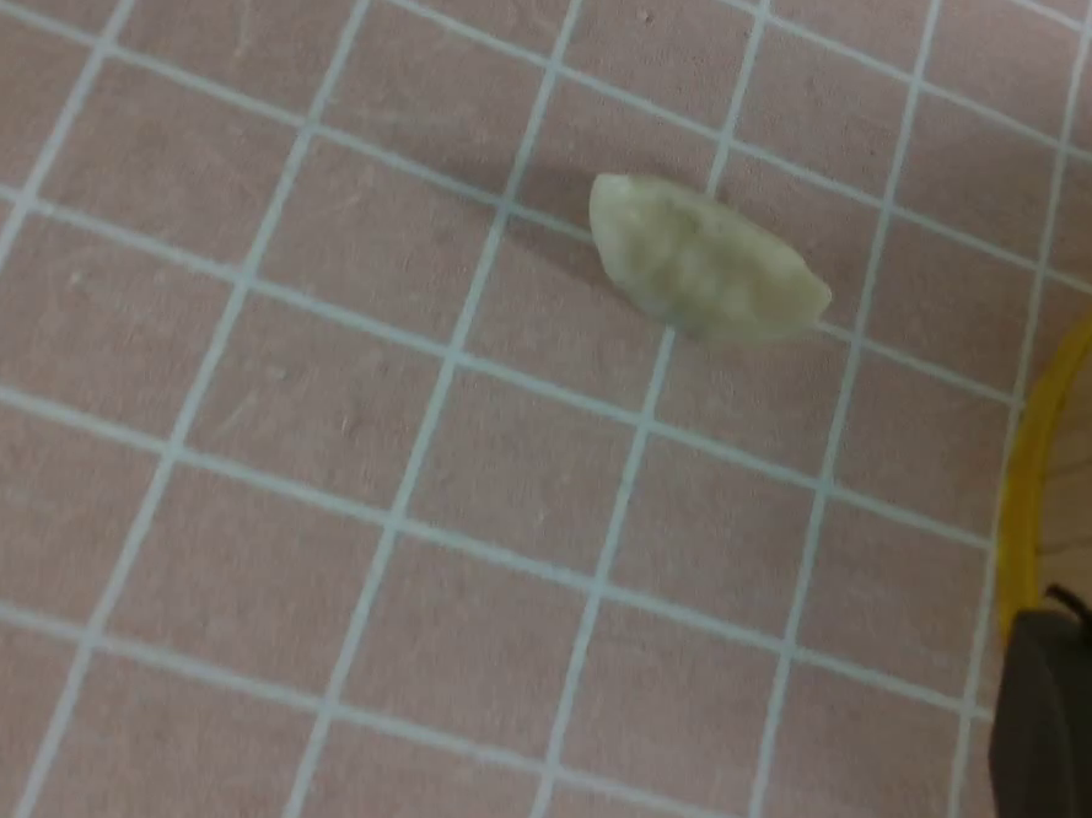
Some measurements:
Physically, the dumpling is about 0.062 metres in length.
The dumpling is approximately 0.032 metres in width.
